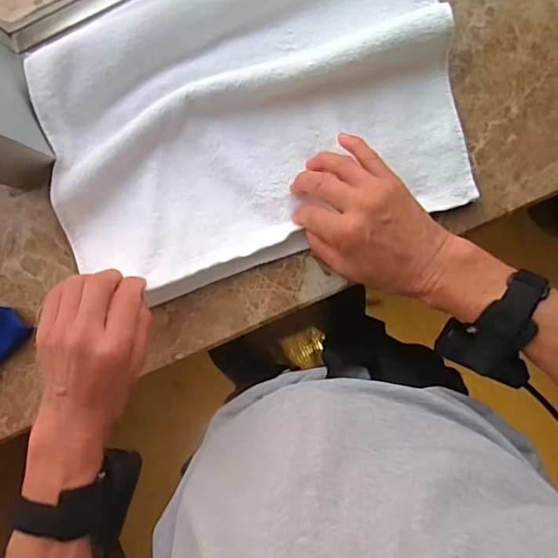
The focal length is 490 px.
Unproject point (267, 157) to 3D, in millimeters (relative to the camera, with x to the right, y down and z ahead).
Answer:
(-11, -116, 457)

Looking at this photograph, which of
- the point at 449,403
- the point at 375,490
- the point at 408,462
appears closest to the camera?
the point at 375,490

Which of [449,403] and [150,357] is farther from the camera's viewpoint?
[150,357]

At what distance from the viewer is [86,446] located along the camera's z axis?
1.233ft

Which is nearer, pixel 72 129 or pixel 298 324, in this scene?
pixel 72 129

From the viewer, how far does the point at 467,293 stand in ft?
1.25

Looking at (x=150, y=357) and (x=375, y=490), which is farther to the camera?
(x=150, y=357)

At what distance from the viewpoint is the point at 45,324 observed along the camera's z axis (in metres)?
0.38

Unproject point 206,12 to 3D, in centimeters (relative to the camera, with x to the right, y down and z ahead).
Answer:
(-6.6, -24.4, 43.0)

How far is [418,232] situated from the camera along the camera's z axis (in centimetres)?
39.0

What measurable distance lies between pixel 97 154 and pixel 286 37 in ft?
0.69

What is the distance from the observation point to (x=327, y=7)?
0.44 meters

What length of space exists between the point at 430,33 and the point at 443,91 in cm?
5.6

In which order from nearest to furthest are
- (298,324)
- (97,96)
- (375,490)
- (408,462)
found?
(375,490), (408,462), (97,96), (298,324)

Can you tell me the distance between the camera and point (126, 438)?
127.5 centimetres

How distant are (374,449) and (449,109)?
0.30m

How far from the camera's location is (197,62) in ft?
1.48

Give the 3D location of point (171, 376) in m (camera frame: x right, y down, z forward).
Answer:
(-0.289, 0.258, 1.302)

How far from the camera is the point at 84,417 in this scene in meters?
0.37

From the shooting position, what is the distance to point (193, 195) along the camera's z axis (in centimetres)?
45.4

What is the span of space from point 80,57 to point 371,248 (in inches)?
12.50

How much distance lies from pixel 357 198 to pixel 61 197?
27.0 centimetres

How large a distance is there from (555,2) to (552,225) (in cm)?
92.2
